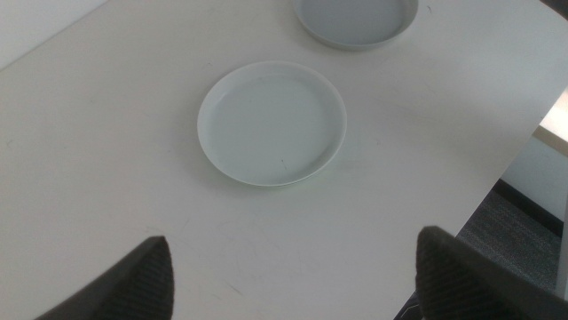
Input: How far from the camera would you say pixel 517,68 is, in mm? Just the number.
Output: 570
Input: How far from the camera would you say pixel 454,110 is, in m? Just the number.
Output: 0.538
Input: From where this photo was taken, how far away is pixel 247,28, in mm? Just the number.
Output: 634
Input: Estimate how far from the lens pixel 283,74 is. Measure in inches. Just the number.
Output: 22.6
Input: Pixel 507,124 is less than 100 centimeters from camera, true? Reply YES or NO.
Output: YES
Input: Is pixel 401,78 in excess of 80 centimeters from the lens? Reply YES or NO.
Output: NO
